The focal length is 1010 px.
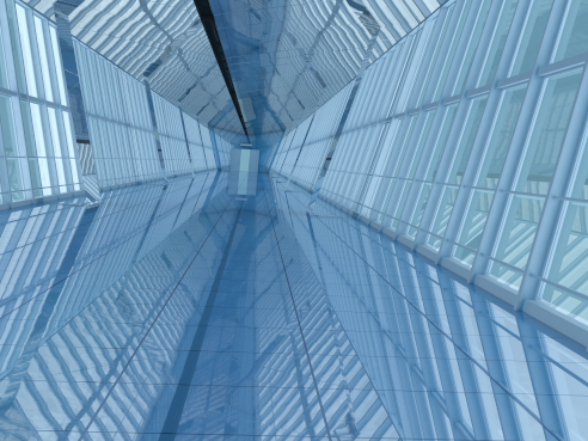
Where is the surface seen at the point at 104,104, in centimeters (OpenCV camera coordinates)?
(-661, -398, 3670)

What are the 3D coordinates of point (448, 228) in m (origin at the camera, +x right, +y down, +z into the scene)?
(1.91, 0.11, 13.14)

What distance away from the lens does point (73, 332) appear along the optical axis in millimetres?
7181

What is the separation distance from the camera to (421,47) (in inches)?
906

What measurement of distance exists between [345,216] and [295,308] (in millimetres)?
15011

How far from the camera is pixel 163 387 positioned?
5.67m

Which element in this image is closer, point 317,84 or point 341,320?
point 341,320

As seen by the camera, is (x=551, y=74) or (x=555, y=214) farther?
(x=551, y=74)

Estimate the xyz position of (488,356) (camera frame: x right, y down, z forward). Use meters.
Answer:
(1.23, 0.82, 6.90)

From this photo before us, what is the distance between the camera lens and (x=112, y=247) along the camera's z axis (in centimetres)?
1341

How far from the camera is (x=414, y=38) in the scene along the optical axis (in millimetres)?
23502

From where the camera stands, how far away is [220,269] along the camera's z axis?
11.5 metres

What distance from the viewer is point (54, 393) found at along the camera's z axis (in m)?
5.45

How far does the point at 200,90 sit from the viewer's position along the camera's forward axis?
43.3 m

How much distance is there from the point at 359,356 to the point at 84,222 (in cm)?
1171

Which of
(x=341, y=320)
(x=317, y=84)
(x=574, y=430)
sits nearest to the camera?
(x=574, y=430)

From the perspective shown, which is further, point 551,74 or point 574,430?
point 551,74

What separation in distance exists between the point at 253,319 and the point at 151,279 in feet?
8.17

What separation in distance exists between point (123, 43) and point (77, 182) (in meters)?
7.12

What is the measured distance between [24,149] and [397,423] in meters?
18.9

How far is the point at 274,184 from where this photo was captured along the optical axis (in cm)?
5415

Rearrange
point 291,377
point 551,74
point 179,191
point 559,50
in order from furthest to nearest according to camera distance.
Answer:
point 179,191, point 559,50, point 551,74, point 291,377

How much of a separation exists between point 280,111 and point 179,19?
138 ft
